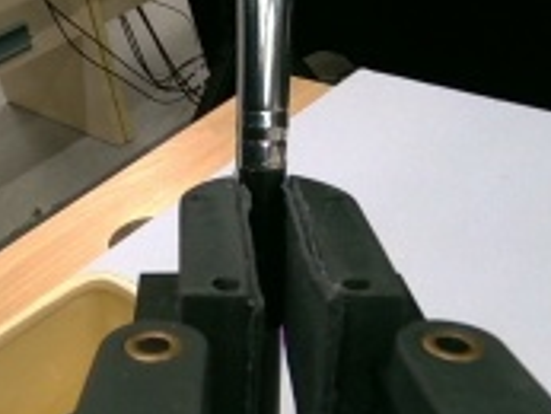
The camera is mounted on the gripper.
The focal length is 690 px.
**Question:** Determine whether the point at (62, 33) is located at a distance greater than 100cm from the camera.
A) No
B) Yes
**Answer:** B)

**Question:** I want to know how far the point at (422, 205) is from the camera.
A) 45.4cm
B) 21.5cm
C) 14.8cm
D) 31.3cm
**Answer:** A)

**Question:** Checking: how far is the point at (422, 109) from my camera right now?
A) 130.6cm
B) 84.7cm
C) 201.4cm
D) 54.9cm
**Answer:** D)

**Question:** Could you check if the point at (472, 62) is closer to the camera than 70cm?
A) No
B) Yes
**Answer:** A)

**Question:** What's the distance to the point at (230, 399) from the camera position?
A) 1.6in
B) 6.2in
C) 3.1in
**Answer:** C)

